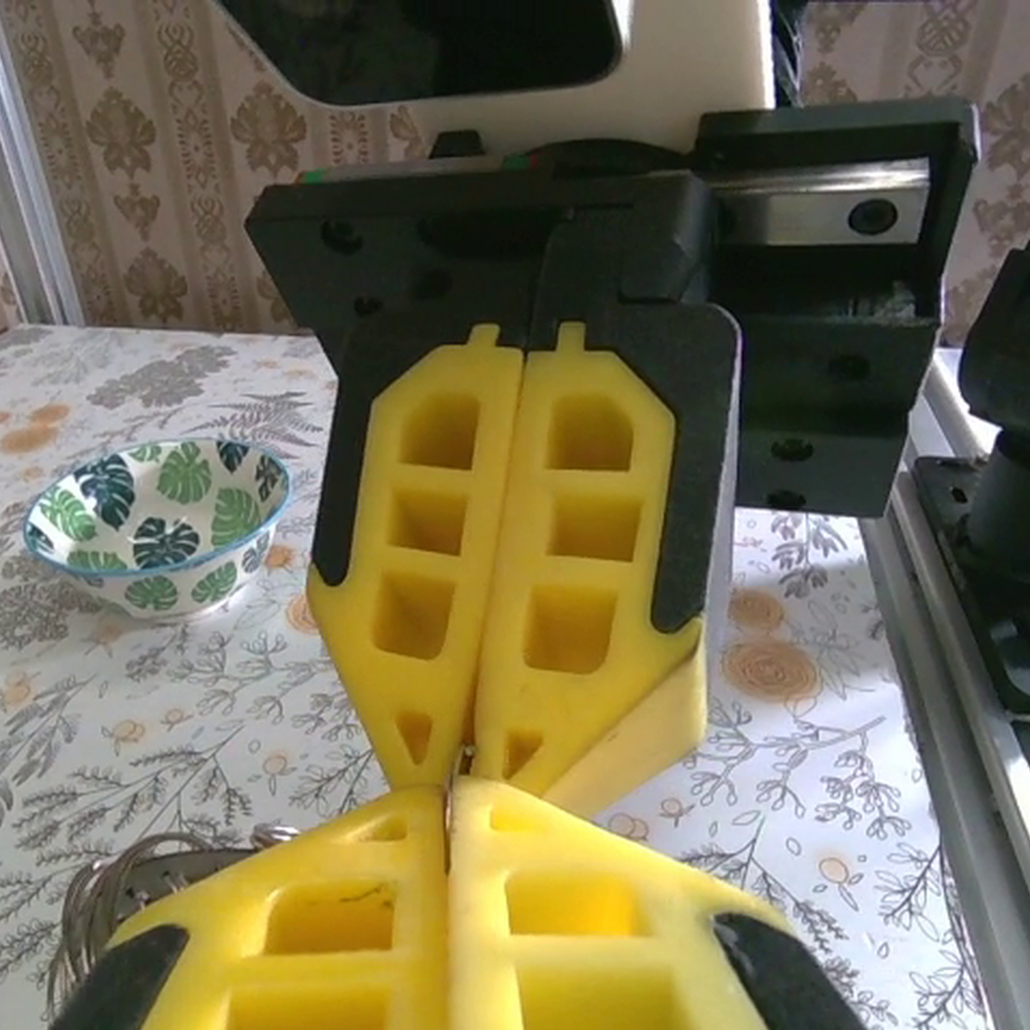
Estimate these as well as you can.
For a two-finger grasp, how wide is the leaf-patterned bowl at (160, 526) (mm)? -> 115
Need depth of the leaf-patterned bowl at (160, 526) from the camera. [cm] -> 44.4
